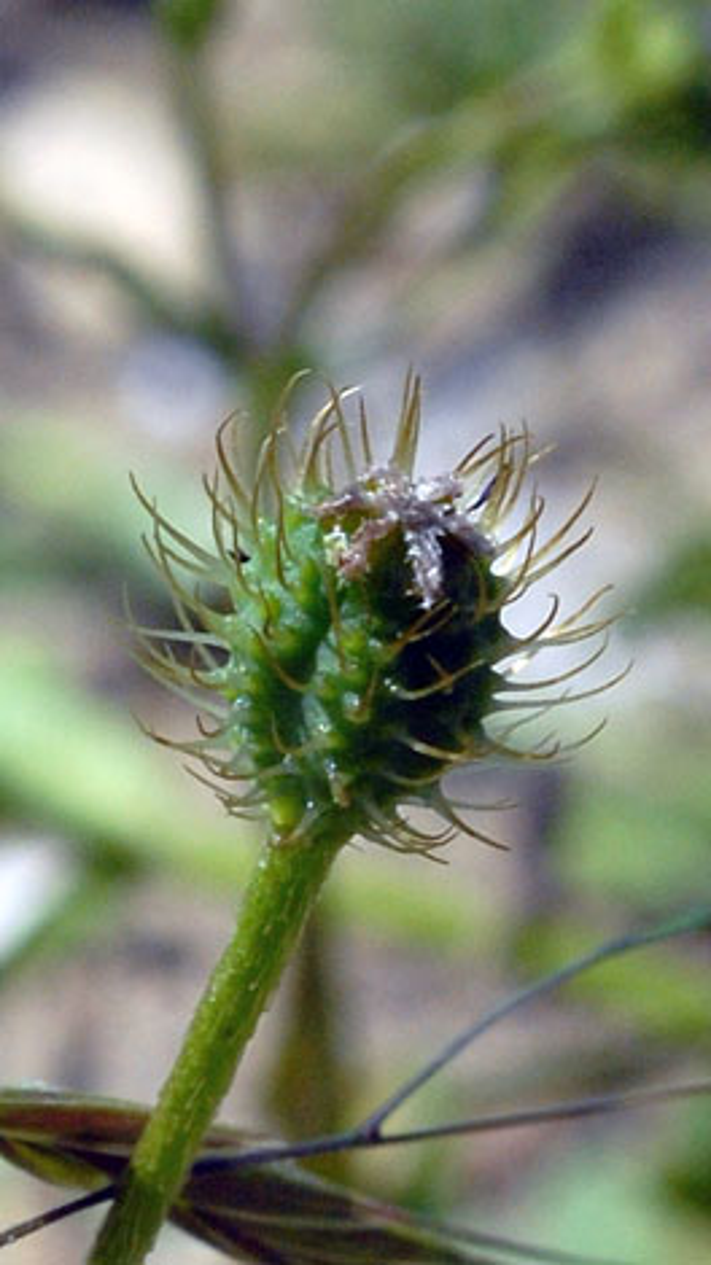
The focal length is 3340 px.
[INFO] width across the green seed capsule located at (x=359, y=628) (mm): 10
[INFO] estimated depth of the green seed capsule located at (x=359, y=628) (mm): 71
